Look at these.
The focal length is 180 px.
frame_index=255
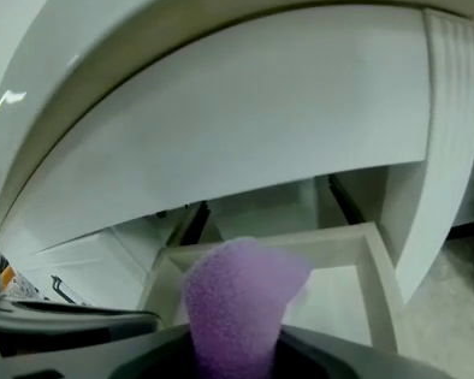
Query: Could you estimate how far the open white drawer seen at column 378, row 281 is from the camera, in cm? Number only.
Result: 11
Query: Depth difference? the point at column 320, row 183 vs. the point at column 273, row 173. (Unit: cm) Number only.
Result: 33
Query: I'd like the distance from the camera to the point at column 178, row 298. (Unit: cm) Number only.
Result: 21
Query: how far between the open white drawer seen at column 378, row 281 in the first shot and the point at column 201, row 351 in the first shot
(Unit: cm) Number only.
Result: 14
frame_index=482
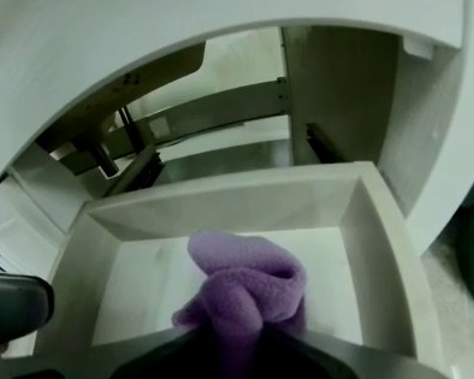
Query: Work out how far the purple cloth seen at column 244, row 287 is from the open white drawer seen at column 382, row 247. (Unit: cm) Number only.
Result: 8
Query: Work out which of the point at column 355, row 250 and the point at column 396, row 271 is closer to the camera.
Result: point at column 396, row 271
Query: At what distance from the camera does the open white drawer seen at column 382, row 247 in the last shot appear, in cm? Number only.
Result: 7
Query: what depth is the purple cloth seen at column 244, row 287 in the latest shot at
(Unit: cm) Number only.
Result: 8
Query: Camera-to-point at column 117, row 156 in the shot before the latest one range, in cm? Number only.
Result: 12
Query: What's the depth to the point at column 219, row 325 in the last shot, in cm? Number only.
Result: 8
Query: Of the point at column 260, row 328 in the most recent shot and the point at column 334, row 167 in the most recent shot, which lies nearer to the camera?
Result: point at column 260, row 328 in the most recent shot
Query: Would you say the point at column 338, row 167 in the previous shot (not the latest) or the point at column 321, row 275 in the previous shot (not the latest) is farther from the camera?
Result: point at column 321, row 275 in the previous shot (not the latest)
